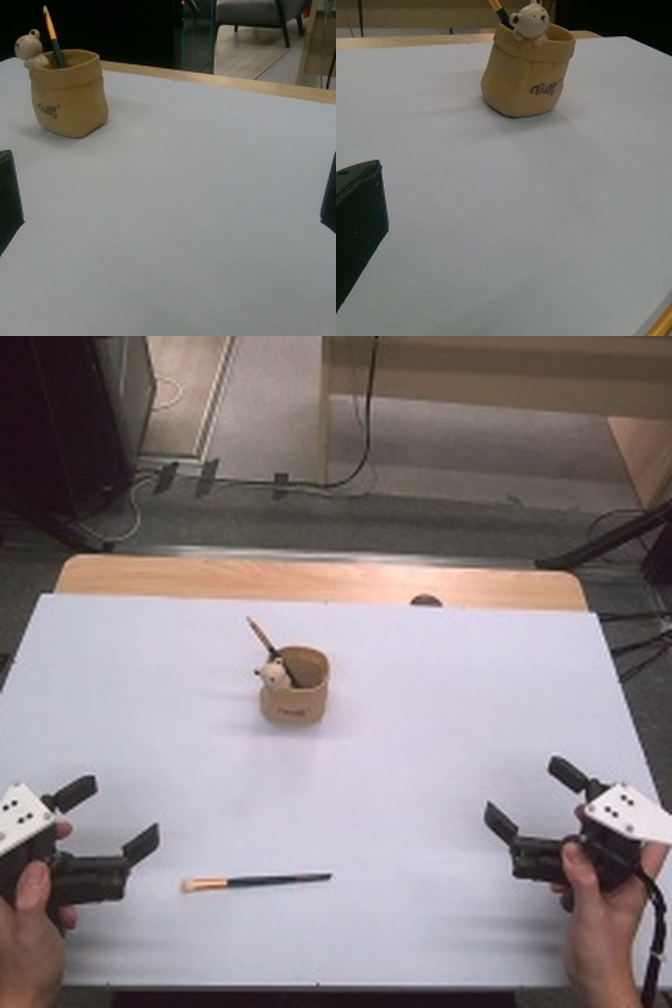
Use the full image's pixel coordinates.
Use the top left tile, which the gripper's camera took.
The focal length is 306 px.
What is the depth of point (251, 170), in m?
0.263
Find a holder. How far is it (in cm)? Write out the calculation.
Position in the image: (65, 91)
Opposite edges: (33, 99), (102, 88)
Size in the image = sqrt((102 - 33)**2 + (99 - 88)**2) = 70 px
Real size ~ 7.5 cm
Depth = focal length * real size / size in the image = 306 * 7.5 / 70 = 32.8 cm
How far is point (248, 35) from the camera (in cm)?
351.7
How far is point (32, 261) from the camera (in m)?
0.201
